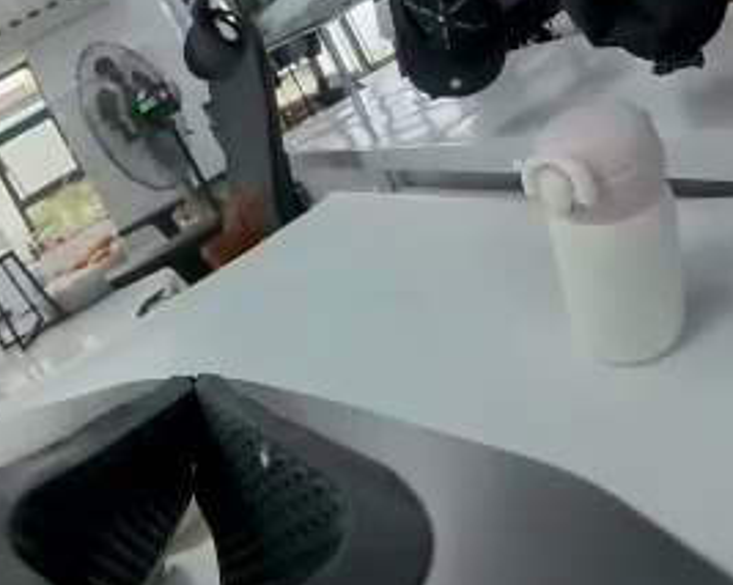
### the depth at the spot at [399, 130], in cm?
100.2 centimeters

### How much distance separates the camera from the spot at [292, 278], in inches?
21.0 inches

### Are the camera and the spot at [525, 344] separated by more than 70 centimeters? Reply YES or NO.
NO

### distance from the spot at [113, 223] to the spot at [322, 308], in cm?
463.2 centimeters

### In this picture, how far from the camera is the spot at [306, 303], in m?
0.473 meters

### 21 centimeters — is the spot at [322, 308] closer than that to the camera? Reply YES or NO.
NO

